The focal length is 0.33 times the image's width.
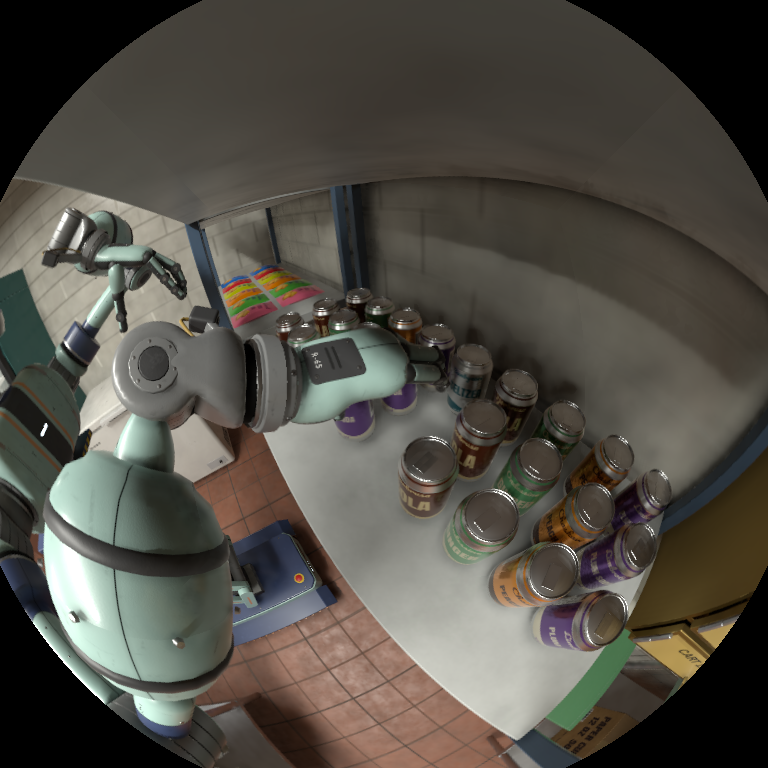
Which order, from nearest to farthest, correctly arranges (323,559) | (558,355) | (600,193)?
1. (600,193)
2. (558,355)
3. (323,559)

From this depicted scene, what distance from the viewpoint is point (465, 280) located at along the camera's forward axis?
1.549 ft

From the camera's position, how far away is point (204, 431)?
49.90 inches

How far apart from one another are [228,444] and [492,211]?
1.884 metres

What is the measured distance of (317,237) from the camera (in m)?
0.913

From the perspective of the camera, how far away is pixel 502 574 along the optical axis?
0.192m

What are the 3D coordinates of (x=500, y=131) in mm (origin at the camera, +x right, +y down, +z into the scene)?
(54, -117, 68)

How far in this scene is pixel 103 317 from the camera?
33.1cm

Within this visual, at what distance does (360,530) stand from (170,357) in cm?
30.6

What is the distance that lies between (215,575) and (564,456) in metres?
0.381

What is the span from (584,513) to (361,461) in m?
0.316

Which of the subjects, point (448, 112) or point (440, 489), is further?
point (440, 489)

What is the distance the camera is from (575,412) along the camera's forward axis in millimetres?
275

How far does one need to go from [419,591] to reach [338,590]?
3.580 feet

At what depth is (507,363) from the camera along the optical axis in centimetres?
48.1

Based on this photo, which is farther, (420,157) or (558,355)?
(558,355)

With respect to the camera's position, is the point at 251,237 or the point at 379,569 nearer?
the point at 379,569

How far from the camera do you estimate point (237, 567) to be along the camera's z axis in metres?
0.664

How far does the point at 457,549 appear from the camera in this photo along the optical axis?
0.216 m

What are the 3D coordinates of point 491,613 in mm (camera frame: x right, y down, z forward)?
(130, 277, 201)

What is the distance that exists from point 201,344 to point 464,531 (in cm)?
24.1

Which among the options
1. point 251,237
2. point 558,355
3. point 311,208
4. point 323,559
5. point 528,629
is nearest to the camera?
point 528,629

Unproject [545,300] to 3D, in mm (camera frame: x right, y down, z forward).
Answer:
(267, -138, 349)
